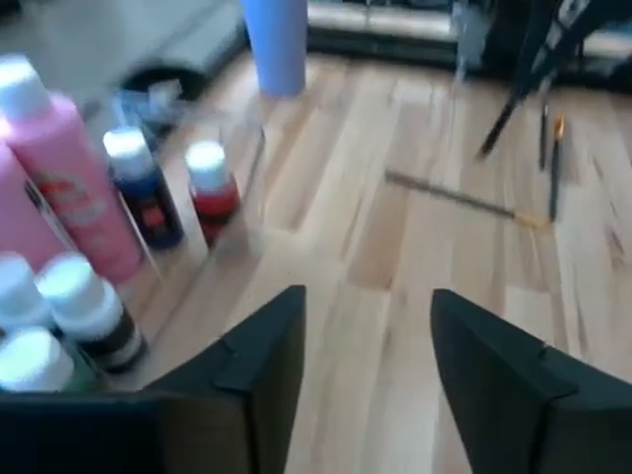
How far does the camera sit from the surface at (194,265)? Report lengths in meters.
Looks like 0.359 m.
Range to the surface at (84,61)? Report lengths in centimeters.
251.3 cm.
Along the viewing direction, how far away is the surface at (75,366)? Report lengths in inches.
Close to 8.5 in.
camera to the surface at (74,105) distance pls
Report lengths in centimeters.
Its depth is about 27.1 cm.
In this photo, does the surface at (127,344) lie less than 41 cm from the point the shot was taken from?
Yes.
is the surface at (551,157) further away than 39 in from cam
No.
